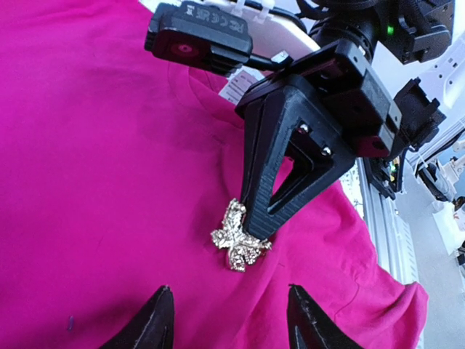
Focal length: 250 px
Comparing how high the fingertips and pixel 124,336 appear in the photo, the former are higher.
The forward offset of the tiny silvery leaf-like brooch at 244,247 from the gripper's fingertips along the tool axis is 3 centimeters.
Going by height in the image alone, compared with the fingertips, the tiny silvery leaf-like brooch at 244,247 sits higher.
